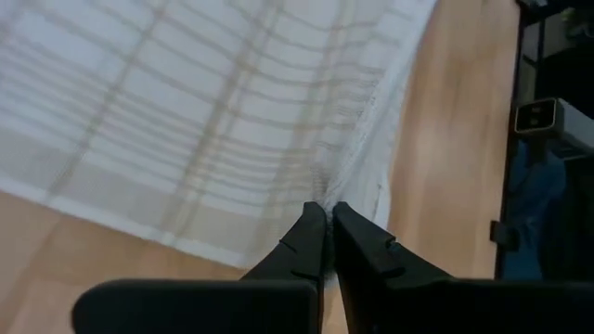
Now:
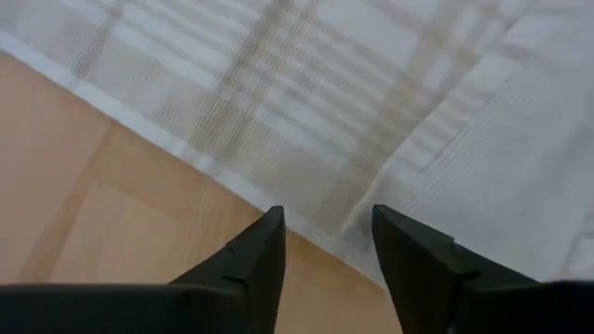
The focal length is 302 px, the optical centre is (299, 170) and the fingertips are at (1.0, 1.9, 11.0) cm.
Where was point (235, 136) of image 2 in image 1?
[188, 217]
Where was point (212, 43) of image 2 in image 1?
[169, 162]
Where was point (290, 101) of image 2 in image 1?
[222, 190]
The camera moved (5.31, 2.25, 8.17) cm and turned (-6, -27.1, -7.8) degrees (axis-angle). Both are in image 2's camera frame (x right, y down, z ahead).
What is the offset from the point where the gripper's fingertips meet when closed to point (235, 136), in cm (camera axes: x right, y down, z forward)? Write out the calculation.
Same point in image 1: (188, 217)
Lens distortion: small
Corrected for the turn = (188, 217) rotated by (6, 27.1, 7.8) degrees = (333, 178)
Shift in x = 333 − 235 = 98 px
Pixels from centre = 333 − 299 = 34 px
Depth = (focal length × move right − pixels from centre × move ahead) ÷ shift = (302 × 5.31 − 34 × 8.17) ÷ 98 = (1603.62 − 277.78) ÷ 98 = 1325.84 ÷ 98 = 13.5 cm
Right of the camera = (x − centre x) × depth ÷ focal length = (235 − 299) × 13.5 ÷ 302 = -2.9 cm
Down from the camera = (y − centre y) × depth ÷ focal length = (136 − 170) × 13.5 ÷ 302 = -1.5 cm
From the fingertips = (right, down, depth) − fingertips = (-2.9, -1.5, 13.5) − (1.0, 1.9, 11.0) = (-3.9, -3.4, 2.5) cm
Between the fingers? no
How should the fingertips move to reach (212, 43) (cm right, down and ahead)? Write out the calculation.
Same point in image 1: (169, 162)
Lens distortion: small
Corrected for the turn = (169, 162) rotated by (6, 27.1, 7.8) degrees = (323, 125)
Shift in x = 323 − 212 = 111 px
Pixels from centre = 323 − 299 = 24 px
Depth = (focal length × move right − pixels from centre × move ahead) ÷ shift = (302 × 5.31 − 24 × 8.17) ÷ 111 = (1603.62 − 196.08) ÷ 111 = 1407.54 ÷ 111 = 12.7 cm
Right of the camera = (x − centre x) × depth ÷ focal length = (212 − 299) × 12.7 ÷ 302 = -3.7 cm
Down from the camera = (y − centre y) × depth ÷ focal length = (43 − 170) × 12.7 ÷ 302 = -5.3 cm
From the fingertips = (right, down, depth) − fingertips = (-3.7, -5.3, 12.7) − (1.0, 1.9, 11.0) = (-4.7, -7.2, 1.7) cm
Between the fingers? no
